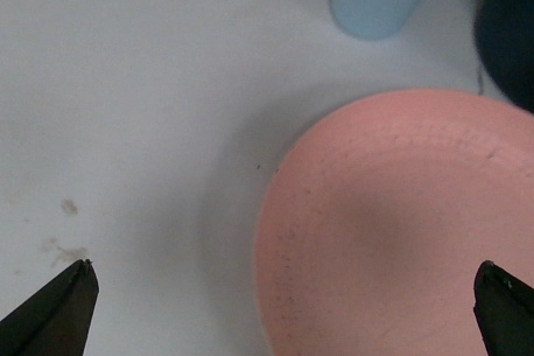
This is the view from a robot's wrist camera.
How much more forward travel do the fingers need to be level with the pink plate at (413,186) (cm)? Digits only. 17.5
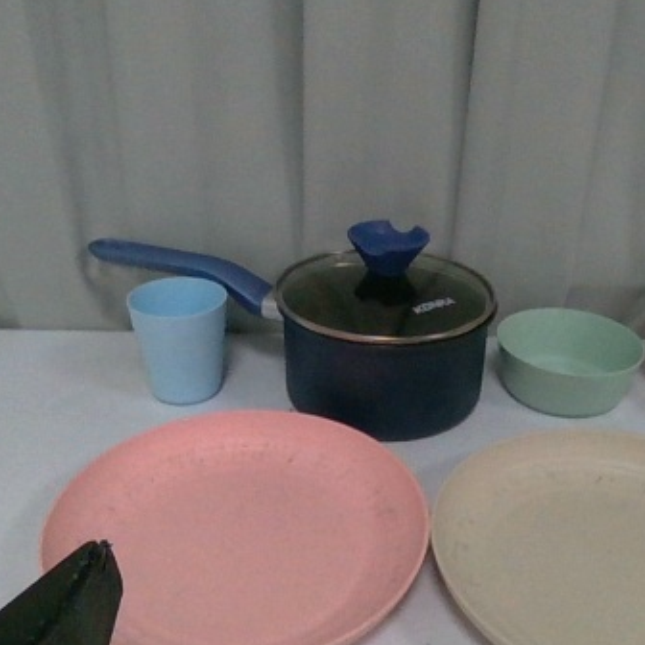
How much more forward travel do the fingers need to be level with the pink plate at (265,534) (cm)? Digits only. 29.6
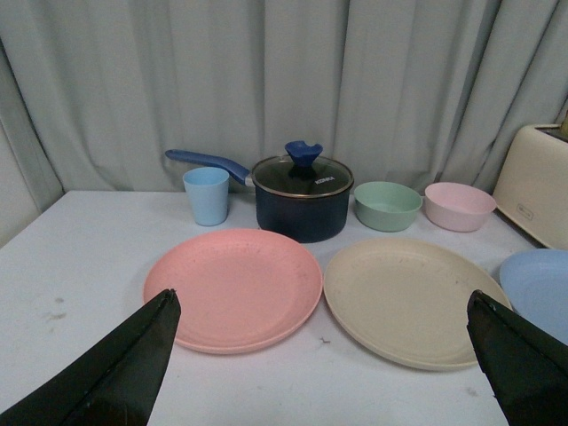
How much more forward travel do the fingers need to be level with the pink plate at (247,286) (cm)? Digits only. 29.5
